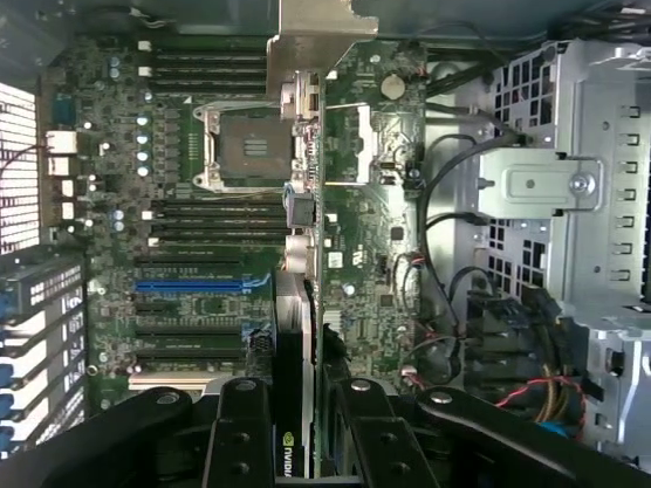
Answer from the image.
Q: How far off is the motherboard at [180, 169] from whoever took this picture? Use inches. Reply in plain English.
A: The depth of the motherboard at [180, 169] is 15.1 inches.
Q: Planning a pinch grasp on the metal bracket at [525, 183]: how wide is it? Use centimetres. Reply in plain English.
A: The span of the metal bracket at [525, 183] from edge to edge is 4.7 centimetres.
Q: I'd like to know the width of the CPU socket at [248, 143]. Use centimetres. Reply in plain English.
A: The span of the CPU socket at [248, 143] from edge to edge is 7.4 centimetres.
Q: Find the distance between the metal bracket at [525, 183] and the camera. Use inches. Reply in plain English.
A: The camera sees the metal bracket at [525, 183] at a depth of 12.3 inches.
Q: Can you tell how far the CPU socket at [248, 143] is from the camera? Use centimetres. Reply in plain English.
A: The CPU socket at [248, 143] lies at roughly 38.2 centimetres from the camera.
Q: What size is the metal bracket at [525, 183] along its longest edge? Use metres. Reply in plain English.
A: The overall length of the metal bracket at [525, 183] works out to 0.086 metres.
